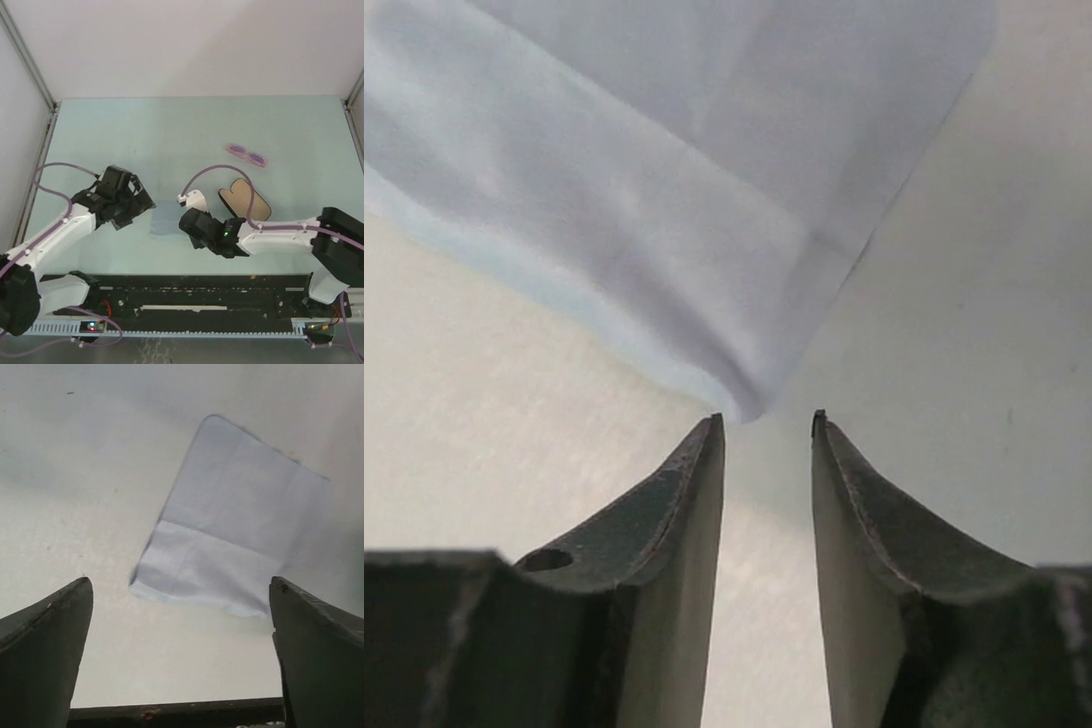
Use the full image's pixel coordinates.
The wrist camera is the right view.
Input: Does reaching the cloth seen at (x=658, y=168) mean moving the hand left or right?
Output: Left
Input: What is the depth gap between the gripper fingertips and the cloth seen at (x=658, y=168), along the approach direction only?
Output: About 2.7 in
